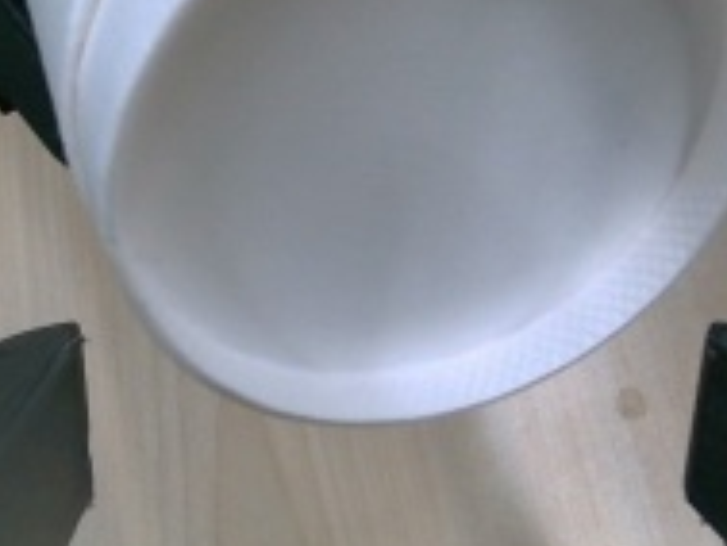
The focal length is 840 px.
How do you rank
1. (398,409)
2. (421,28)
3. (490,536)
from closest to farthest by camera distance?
(421,28), (398,409), (490,536)

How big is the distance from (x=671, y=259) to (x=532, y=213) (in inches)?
0.59

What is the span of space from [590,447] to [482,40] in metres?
0.113

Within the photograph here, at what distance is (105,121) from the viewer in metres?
0.065

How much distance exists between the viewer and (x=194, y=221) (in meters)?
0.075

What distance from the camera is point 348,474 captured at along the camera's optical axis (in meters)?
0.167

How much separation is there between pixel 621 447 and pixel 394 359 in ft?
0.298

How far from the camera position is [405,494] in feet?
0.540

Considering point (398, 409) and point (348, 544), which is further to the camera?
point (348, 544)

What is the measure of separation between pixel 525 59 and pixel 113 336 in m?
0.132

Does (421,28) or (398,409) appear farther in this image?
(398,409)

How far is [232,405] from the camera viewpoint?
17.4cm

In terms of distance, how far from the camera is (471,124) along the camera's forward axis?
0.078m

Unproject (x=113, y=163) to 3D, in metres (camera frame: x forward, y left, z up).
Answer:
(0.066, 0.020, 0.009)

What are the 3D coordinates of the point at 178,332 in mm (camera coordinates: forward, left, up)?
(78, 18, -6)

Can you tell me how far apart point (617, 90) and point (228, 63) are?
3.7 cm

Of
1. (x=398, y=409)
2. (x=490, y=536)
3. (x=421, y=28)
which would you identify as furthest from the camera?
(x=490, y=536)

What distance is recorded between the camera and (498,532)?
0.161m

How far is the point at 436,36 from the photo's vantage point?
0.234 ft

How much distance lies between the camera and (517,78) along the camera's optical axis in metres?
0.076

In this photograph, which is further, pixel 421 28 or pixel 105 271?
pixel 105 271

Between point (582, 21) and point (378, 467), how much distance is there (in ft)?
0.369

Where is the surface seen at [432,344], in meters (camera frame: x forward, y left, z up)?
(0.092, -0.007, -0.008)
